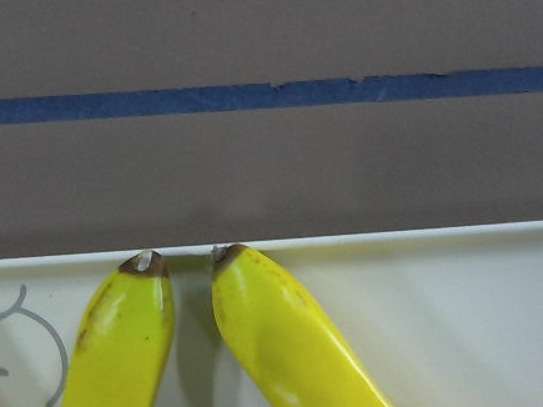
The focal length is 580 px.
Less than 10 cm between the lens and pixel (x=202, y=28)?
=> No
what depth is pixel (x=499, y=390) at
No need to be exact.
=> I'd estimate 23 cm.
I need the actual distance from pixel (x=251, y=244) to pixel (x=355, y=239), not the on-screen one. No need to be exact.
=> roughly 4 cm
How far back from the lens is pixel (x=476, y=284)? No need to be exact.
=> 23 cm or so.
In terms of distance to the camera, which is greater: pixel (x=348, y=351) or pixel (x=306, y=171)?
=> Pixel (x=306, y=171), it's more distant.
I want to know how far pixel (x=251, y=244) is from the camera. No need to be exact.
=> The camera is 22 cm from pixel (x=251, y=244).
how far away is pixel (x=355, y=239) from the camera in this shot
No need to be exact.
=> Estimated at 22 cm.
